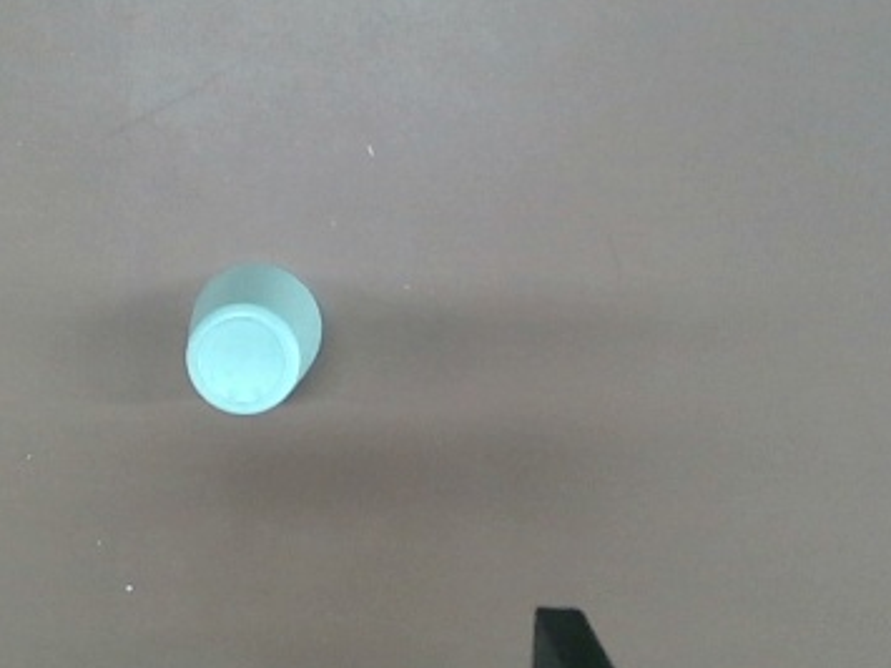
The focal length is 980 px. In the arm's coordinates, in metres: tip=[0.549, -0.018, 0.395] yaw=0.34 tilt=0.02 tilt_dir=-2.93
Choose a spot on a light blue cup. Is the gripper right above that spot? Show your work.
Light blue cup: at (257, 317)
Spot straight below the gripper: (313, 307)
Offset right in the image ≈ -0.026 m
Offset up in the image ≈ 0.006 m
Image right, in the arm's axes = (cos(yaw), sin(yaw)) = (cos(0.34), sin(0.34)) = (0.943, 0.333)
Image up, in the arm's axes = (-sin(yaw), cos(yaw)) = (-0.333, 0.943)
Move = offset right × image right + offset up × image up = -0.026 × (0.943, 0.333) + 0.006 × (-0.333, 0.943) = (-0.027, -0.003) m
Target = tip + move = (0.549, -0.018) + (-0.027, -0.003) = (0.522, -0.021) m
Distance to move = √((-0.027)² + (-0.003)²) = 0.027 m
Lined up (within 0.02 m)? 0.027 ≥ 0.02, so no
